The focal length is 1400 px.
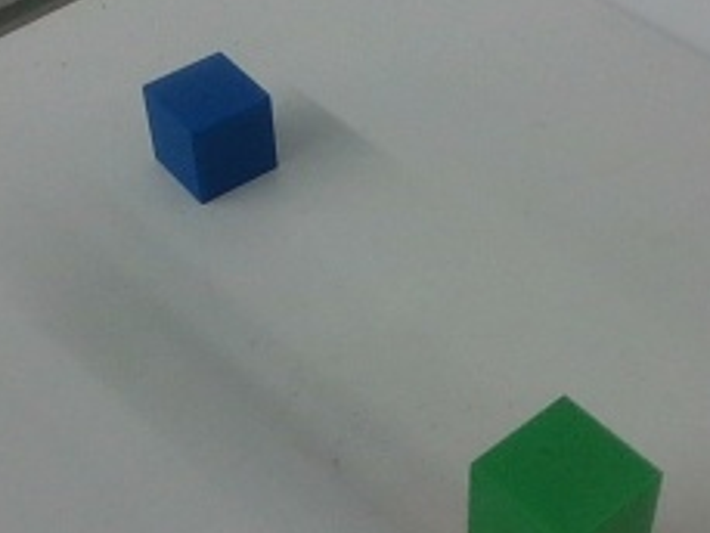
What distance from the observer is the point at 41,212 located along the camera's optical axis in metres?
0.748

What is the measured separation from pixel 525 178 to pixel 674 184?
0.079 m

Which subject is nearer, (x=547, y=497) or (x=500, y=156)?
(x=547, y=497)

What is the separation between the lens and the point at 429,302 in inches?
27.27

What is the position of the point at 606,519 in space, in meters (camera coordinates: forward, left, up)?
(0.485, -0.087, -0.088)

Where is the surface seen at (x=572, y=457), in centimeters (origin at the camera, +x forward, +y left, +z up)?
(50.0, -7.8, -6.8)

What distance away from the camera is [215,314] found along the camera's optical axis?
69.3cm

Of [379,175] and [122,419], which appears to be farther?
[379,175]

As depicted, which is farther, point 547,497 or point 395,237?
point 395,237

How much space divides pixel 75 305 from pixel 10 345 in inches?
1.48

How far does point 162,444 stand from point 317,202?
0.168 m

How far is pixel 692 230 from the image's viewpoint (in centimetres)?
72.1

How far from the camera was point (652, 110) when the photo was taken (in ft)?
2.574

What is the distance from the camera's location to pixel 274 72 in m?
0.817

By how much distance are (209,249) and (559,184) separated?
7.44 inches

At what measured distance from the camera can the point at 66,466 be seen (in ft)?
2.085

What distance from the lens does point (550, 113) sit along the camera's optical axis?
785 mm

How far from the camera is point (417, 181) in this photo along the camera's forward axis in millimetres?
752

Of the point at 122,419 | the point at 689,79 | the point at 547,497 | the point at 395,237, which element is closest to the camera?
the point at 547,497

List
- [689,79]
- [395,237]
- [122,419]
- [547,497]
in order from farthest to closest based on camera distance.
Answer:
1. [689,79]
2. [395,237]
3. [122,419]
4. [547,497]

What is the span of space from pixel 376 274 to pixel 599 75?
19.8cm

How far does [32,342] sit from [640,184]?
1.065 feet

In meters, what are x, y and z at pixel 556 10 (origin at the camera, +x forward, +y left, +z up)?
(0.848, -0.122, 0.154)
